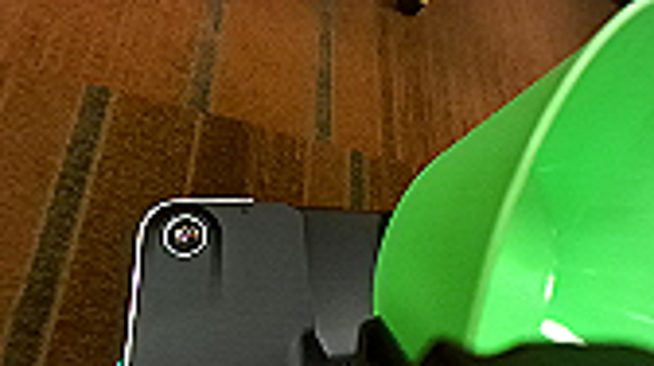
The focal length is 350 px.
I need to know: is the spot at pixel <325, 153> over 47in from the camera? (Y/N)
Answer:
N.
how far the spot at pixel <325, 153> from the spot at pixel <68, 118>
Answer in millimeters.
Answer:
Estimated: 561mm.
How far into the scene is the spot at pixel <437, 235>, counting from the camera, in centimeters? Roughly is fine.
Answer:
The camera is 12cm from the spot at pixel <437, 235>.
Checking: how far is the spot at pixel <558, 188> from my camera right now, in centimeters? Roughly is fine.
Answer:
Around 17cm.
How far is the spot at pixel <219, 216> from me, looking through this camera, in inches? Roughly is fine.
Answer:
About 20in.
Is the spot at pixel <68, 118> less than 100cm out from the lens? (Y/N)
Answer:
Y.
